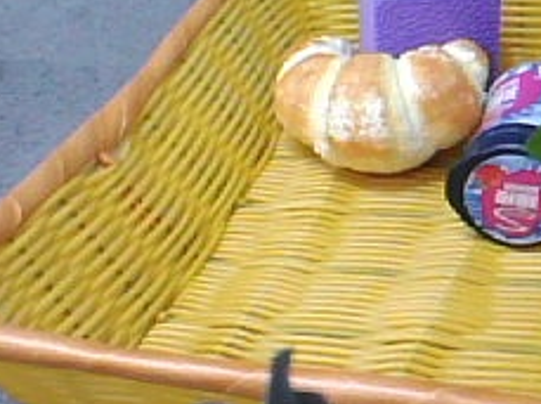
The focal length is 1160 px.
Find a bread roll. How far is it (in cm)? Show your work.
Position in the image: (374, 114)
Edges: (274, 104), (480, 108)
Span in pixels = √((480 - 274)² + (108 - 104)²) = 206 px
True span ≈ 9.1 cm
Distance from the camera = focal length · true span / span in pixels = 1160 · 9.1 / 206 = 51.2 cm
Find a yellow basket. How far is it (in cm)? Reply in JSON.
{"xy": [180, 244], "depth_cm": 46.6}
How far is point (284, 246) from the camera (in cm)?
47.6
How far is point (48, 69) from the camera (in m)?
0.70
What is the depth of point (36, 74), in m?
0.69
